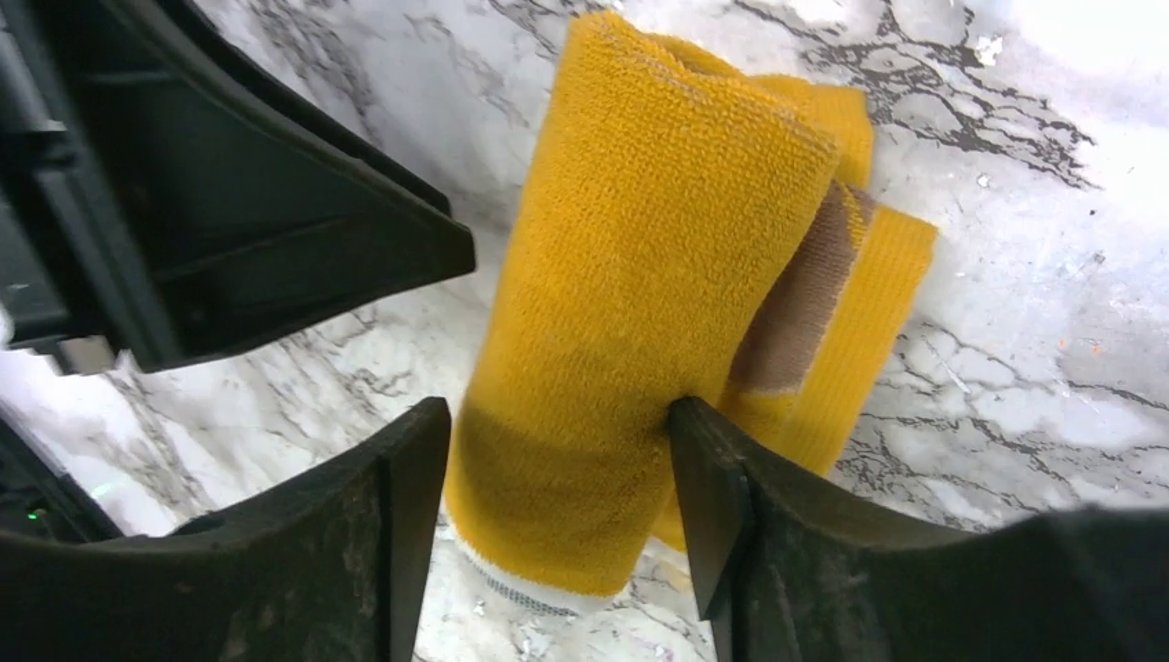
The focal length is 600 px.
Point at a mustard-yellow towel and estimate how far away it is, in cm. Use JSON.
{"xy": [684, 164], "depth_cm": 11.6}
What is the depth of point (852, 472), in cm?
16.6
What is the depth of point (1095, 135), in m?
0.130
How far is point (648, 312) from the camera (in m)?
0.126
